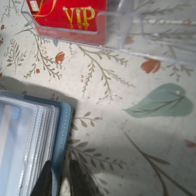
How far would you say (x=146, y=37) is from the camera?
0.327ft

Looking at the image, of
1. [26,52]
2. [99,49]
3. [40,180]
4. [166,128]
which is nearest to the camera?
[40,180]

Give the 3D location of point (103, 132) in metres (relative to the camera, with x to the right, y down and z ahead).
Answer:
(0.003, 0.024, 0.095)

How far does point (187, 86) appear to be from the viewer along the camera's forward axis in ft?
0.29

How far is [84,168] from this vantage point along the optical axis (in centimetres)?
9.4

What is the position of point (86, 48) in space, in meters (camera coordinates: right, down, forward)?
(-0.011, -0.042, 0.113)

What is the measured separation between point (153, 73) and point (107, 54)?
0.115 feet

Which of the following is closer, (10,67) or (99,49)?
(99,49)

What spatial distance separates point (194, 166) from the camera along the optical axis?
81 mm

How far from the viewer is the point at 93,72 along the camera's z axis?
10.6 cm

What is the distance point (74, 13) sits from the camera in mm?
95

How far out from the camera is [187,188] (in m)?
0.08

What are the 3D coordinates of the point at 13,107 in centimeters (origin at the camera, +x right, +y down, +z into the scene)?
(-6.7, 0.8, 8.5)

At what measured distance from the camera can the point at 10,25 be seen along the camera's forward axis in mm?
160

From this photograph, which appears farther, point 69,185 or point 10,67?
point 10,67

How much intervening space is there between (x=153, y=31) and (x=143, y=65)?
0.02 m

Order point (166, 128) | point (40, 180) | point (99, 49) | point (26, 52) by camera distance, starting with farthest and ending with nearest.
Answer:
1. point (26, 52)
2. point (99, 49)
3. point (166, 128)
4. point (40, 180)

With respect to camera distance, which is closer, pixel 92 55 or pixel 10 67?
pixel 92 55

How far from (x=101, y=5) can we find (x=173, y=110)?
0.248 ft

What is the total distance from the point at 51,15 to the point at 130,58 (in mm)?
79

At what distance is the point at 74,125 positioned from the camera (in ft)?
0.34

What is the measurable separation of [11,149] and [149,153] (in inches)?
3.79

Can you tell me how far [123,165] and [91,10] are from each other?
0.333 feet
